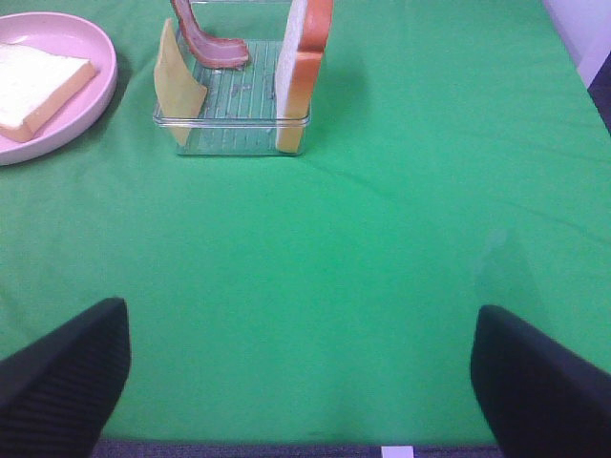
Q: Depth to the worktop seen at (382, 239), please.
A: about 38.2 cm
Q: How far away from the viewer does point (283, 226) sit?
A: about 38.9 cm
Q: What's the z-distance of point (488, 432) from the camera?
A: about 30.3 cm
Q: How far into the scene is point (517, 219), counting from the camera?
A: about 39.2 cm
Q: What depth would a depth sensor at the camera report for point (372, 358)?
A: about 32.9 cm
Q: Please report the distance between the lens and point (349, 218).
A: about 39.3 cm
Q: Range to point (562, 186)?
A: about 41.1 cm
Q: please estimate depth for point (331, 133)
A: about 44.9 cm
